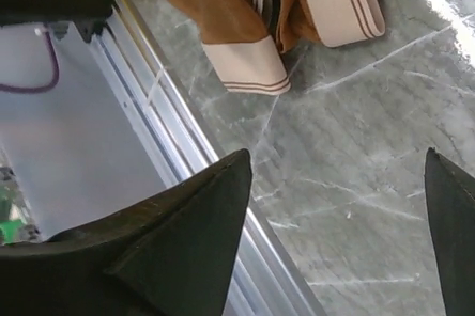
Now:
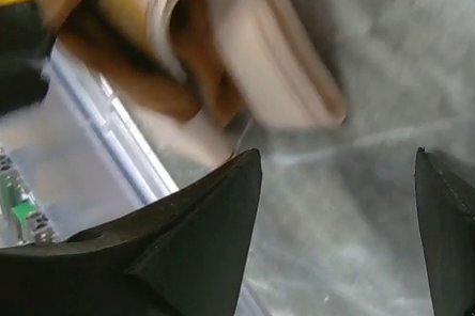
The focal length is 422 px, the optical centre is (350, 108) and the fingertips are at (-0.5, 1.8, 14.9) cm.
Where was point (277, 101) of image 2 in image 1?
[339, 17]
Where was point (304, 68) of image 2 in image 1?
out of view
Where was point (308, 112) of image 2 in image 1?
[364, 21]
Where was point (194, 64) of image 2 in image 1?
out of view
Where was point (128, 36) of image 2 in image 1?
out of view
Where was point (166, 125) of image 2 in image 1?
[234, 54]
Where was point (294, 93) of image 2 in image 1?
[356, 6]
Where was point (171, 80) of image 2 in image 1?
[252, 6]
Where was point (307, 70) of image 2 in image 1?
out of view
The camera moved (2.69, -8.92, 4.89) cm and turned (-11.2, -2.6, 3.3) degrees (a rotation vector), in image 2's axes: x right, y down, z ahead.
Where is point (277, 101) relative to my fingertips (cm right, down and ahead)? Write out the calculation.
In image 1: (339, 17)
Lens distortion: small
With the camera's turn undone = (339, 17) rotated by (11.2, 2.6, -3.3) degrees = (350, -74)
Shift in y = -74 - 101 = -175 px
Pixels from centre = -74 - 108 = -182 px
Depth = (focal length * move down - pixels from centre * move ahead) / shift = (422 * (-8.92) - (-182) * 4.89) / (-175) = (-3764.24 - (-889.98)) / (-175) = -2874.26 / (-175) = 16.4 cm
Right of the camera = (x - centre x) * depth / focal length = (277 - 350) * 16.4 / 422 = -2.8 cm
Down from the camera = (y - centre y) * depth / focal length = (101 - 108) * 16.4 / 422 = -0.3 cm
From the fingertips = (right, down, depth) - fingertips = (-2.8, -0.3, 16.4) - (-0.5, 1.8, 14.9) = (-2.3, -2.1, 1.5) cm
Between the fingers? no
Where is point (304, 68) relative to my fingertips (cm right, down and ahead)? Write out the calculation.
In image 1: out of view, so can't triangulate
Depth ~ 15.0 cm
Right of the camera = (x - centre x) * depth / focal length = (304 - 350) * 15.0 / 422 = -1.6 cm
Down from the camera = (y - centre y) * depth / focal length = (68 - 108) * 15.0 / 422 = -1.4 cm
From the fingertips = (right, down, depth) - fingertips = (-1.6, -1.4, 15.0) - (-0.5, 1.8, 14.9) = (-1.1, -3.2, 0.1) cm
Between the fingers? no
